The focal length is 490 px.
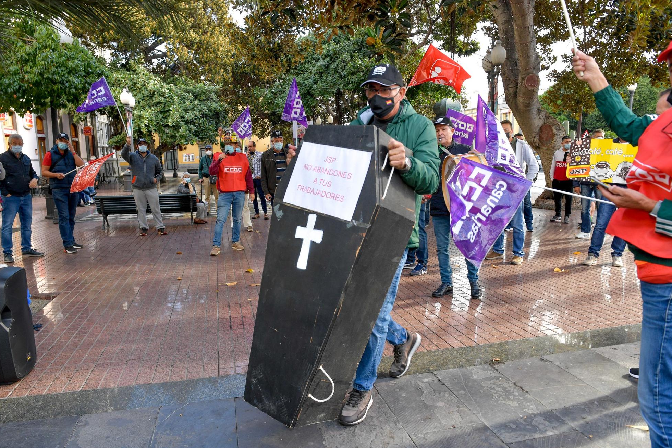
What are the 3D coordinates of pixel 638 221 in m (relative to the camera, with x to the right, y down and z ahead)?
(1.28, -0.01, 2.08)

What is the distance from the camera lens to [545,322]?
4.65 meters

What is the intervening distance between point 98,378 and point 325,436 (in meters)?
1.88

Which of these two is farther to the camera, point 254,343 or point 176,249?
point 176,249

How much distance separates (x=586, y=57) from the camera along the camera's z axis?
232 centimetres

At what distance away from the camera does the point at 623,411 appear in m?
3.00

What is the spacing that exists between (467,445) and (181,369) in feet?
7.22

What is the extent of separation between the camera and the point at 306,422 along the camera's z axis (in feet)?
8.83

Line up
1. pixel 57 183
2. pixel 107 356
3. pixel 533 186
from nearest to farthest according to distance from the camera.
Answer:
pixel 533 186
pixel 107 356
pixel 57 183

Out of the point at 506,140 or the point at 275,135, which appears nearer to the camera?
the point at 506,140

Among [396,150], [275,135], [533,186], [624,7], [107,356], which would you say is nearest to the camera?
[396,150]

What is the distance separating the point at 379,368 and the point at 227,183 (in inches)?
210

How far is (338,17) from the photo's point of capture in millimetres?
5234

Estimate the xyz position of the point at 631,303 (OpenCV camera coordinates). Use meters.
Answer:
(3.11, 0.84, 5.18)

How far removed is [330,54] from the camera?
21386 mm

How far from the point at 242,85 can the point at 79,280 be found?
27.3m

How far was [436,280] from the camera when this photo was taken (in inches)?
253

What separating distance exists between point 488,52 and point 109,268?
1176 cm

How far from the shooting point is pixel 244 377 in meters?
3.58

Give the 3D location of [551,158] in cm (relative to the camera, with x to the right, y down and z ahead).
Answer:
(580, -176, 1326)

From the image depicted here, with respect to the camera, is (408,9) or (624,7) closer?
(624,7)

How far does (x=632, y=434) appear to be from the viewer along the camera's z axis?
9.10ft

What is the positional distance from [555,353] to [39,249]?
8751 mm
